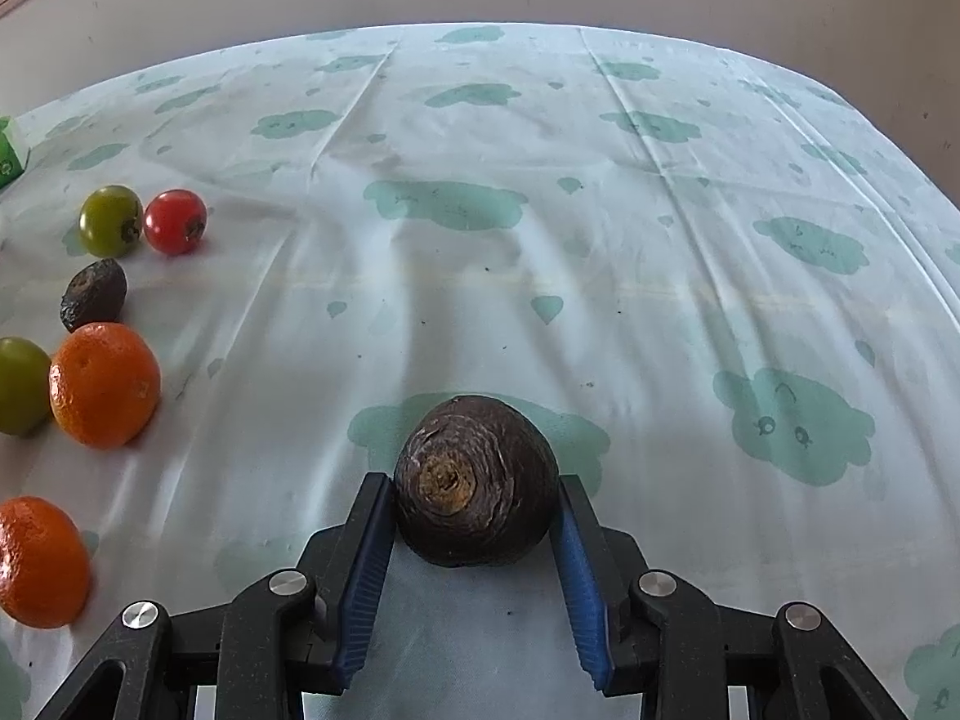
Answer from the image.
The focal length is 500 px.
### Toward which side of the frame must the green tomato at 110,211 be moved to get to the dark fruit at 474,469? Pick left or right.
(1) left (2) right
2

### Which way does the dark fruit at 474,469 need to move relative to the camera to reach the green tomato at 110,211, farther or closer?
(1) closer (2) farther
2

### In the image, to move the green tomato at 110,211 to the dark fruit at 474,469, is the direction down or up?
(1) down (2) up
1

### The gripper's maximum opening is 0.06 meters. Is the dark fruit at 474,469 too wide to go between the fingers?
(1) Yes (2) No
2

